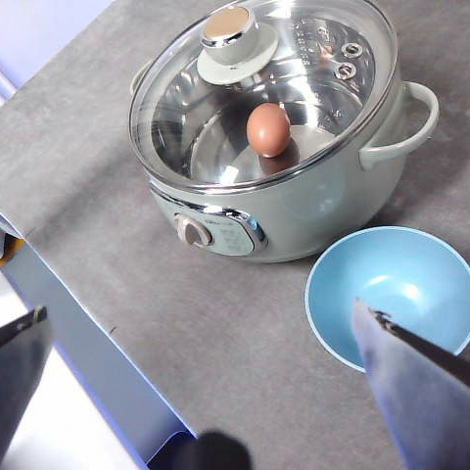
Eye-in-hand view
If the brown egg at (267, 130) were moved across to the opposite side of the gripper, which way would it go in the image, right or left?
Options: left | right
left
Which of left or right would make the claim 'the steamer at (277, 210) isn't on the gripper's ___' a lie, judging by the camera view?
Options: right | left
right
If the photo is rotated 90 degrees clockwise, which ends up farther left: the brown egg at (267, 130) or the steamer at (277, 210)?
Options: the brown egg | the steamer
the steamer
